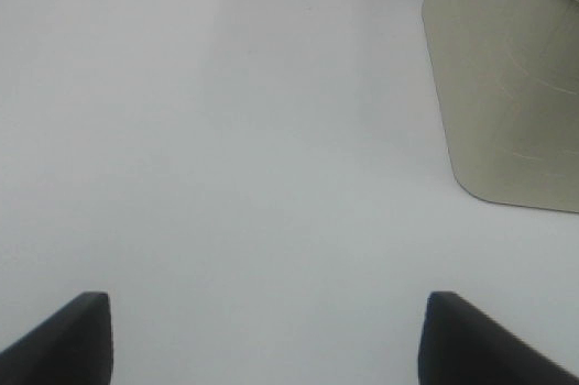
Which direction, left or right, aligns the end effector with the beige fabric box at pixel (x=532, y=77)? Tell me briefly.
Should be right.
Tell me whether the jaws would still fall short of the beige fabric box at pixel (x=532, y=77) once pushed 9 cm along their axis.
yes
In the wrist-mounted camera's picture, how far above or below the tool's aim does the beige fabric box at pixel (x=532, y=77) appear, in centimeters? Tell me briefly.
It's 1.8 cm up.
